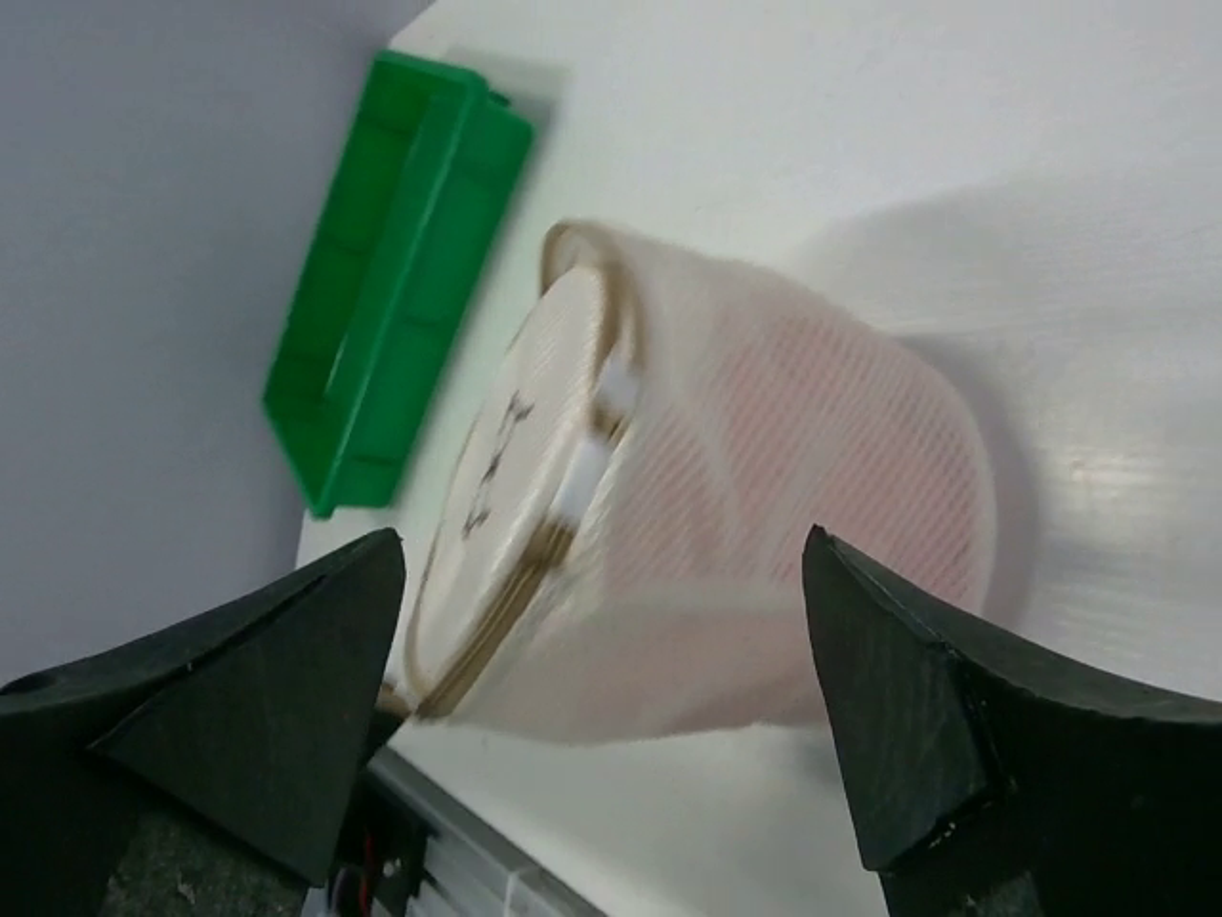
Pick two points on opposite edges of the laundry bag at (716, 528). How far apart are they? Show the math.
Actual size ~ 15.8 cm
Edges: (662, 734), (782, 279)
Apparent size = sqrt((782 - 662)**2 + (734 - 279)**2) = 471 px
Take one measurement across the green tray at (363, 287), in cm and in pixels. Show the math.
Actual size ~ 36.4 cm
Edges: (312, 510), (463, 69)
Apparent size = sqrt((463 - 312)**2 + (510 - 69)**2) = 466 px
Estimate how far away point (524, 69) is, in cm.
59.8
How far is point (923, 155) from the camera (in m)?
0.32
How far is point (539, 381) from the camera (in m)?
0.24
